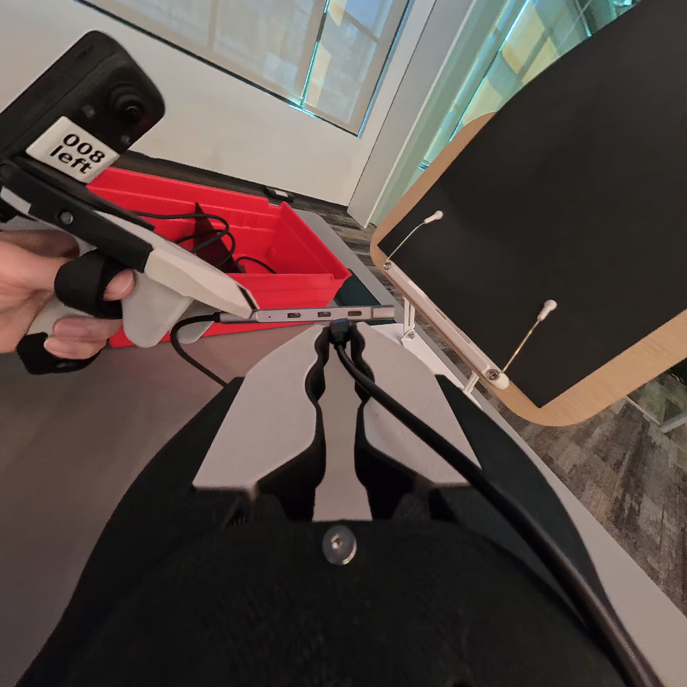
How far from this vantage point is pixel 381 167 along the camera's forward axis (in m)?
3.137

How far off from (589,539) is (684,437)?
13.065 ft

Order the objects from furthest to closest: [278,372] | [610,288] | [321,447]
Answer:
[610,288] → [278,372] → [321,447]

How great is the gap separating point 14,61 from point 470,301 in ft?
9.528

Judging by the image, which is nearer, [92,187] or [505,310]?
[505,310]

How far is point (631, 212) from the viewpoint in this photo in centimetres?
27.3

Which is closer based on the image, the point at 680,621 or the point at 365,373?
the point at 365,373

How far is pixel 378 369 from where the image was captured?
0.099 metres

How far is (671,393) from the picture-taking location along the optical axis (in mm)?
3822

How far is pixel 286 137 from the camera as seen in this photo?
2681 mm

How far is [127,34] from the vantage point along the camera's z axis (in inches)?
70.96

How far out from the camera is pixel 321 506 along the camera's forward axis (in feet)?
0.898

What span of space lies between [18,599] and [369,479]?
0.802ft

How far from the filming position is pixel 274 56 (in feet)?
7.485

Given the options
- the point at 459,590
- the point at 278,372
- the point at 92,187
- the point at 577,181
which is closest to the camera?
the point at 459,590

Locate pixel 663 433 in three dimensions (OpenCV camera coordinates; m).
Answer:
(2.992, 0.843, 2.707)

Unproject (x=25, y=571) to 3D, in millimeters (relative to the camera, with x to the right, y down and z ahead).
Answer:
(-194, 139, 175)

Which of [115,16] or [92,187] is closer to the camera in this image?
[92,187]

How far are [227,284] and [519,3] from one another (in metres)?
4.828

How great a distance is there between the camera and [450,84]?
2.824m

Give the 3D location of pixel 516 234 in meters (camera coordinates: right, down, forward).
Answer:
(0.191, -0.121, 0.321)

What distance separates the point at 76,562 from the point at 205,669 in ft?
0.774

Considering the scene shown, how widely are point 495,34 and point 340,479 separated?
15.399 ft
